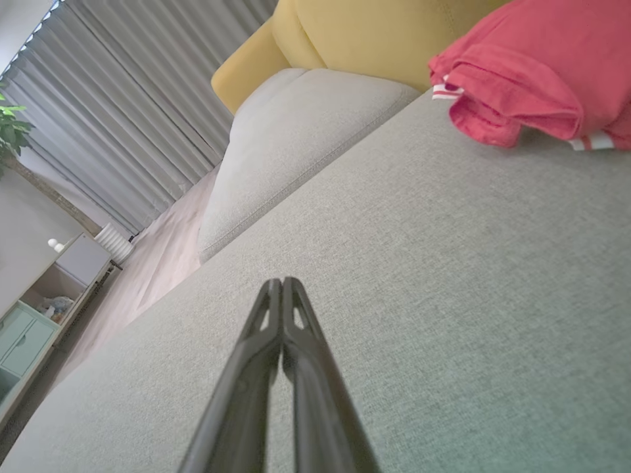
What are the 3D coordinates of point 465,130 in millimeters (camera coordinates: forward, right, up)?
(246, 105, 74)

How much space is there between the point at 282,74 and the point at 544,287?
2.20 m

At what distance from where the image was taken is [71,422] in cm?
33.3

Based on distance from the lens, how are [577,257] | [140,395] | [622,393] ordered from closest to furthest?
1. [622,393]
2. [577,257]
3. [140,395]

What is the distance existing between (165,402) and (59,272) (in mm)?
2780

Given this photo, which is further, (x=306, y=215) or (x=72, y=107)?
(x=72, y=107)

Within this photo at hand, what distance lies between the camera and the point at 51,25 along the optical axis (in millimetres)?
2804

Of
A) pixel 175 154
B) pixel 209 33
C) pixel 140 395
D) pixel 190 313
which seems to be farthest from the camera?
pixel 175 154

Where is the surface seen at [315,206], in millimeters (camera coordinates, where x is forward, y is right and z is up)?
(348, -1, 31)

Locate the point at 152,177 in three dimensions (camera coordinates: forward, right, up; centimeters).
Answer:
(356.8, -186.0, 67.7)

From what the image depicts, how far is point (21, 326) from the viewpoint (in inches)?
69.68

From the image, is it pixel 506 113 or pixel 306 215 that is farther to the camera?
pixel 306 215

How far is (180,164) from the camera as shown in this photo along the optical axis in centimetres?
355.5

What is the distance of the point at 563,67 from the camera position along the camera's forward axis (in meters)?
0.20

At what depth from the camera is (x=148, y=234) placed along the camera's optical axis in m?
3.28

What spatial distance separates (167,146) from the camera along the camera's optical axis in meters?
3.45

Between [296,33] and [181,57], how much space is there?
211.1cm

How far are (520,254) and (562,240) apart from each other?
0.061 feet

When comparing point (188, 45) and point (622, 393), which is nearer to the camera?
point (622, 393)

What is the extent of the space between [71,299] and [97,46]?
2393mm

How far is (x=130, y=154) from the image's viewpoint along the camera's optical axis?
3.42 m

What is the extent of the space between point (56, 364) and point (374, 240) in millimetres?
2694

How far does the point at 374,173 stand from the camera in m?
0.32
